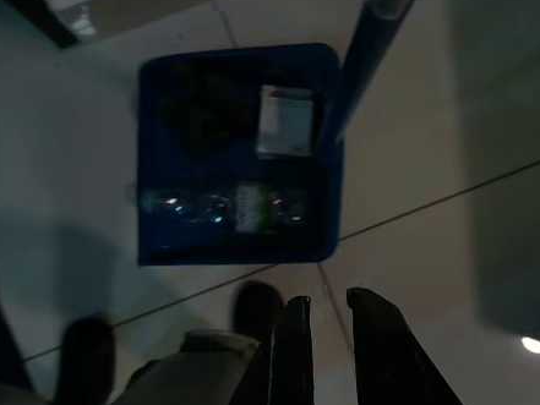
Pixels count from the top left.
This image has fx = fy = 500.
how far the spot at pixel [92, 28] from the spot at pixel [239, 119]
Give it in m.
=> Approximately 0.220 meters.
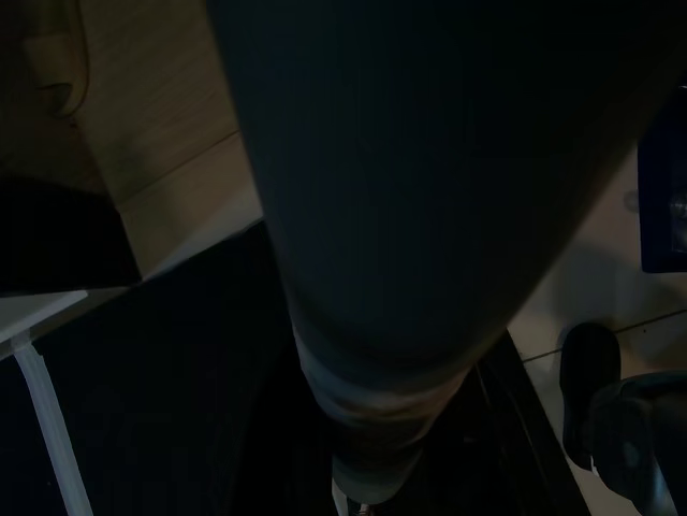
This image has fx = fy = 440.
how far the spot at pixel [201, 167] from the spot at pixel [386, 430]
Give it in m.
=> Approximately 0.792 meters.
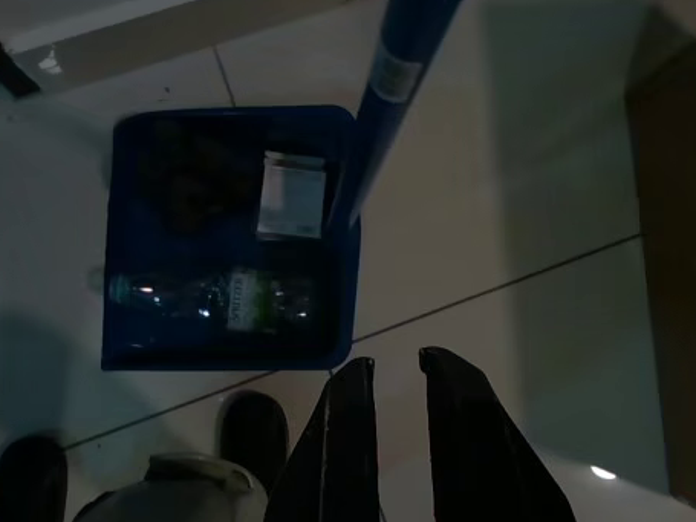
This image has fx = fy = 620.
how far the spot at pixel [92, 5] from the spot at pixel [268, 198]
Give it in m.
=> Approximately 0.241 meters.
